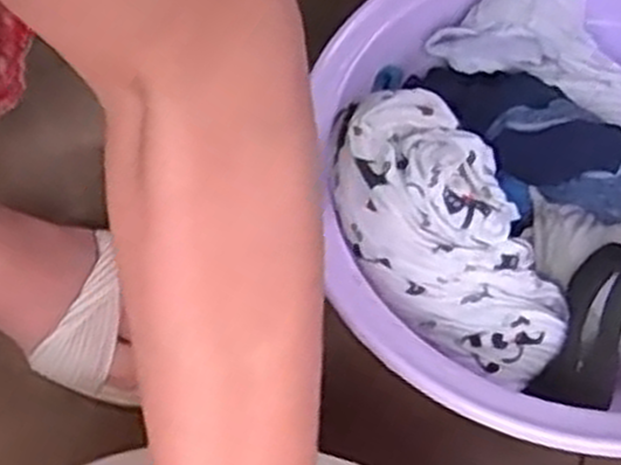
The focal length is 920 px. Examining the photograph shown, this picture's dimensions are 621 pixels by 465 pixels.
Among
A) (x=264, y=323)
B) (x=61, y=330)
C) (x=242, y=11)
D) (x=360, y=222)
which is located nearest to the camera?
(x=242, y=11)

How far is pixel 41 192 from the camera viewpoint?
66.1 cm

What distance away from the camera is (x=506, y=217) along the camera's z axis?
48.6 centimetres

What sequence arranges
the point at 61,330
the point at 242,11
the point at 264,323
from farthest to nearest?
the point at 61,330 → the point at 264,323 → the point at 242,11

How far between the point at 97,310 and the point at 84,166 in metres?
0.157

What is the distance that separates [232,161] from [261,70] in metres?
0.027

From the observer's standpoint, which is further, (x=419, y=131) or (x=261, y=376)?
(x=419, y=131)

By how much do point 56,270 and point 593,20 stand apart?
36.7 centimetres

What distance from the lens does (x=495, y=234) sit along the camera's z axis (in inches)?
18.71

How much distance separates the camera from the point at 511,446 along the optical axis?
20.02 inches

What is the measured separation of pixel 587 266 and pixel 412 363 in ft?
0.458

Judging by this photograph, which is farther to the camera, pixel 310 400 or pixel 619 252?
pixel 619 252

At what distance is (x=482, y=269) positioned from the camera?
0.474 meters

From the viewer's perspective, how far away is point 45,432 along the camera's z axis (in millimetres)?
557

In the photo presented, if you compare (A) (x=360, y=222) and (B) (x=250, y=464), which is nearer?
(B) (x=250, y=464)

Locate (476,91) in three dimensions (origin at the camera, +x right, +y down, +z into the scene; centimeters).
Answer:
(10.1, -8.6, 55.2)

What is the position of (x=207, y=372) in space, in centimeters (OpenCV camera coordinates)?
(-3.0, 4.1, 27.5)

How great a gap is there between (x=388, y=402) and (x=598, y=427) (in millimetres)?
148

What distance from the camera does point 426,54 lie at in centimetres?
56.0

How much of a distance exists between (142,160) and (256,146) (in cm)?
3.2

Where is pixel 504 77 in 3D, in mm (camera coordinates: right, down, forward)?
(118, -94, 551)

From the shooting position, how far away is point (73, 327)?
0.521m

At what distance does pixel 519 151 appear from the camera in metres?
0.523
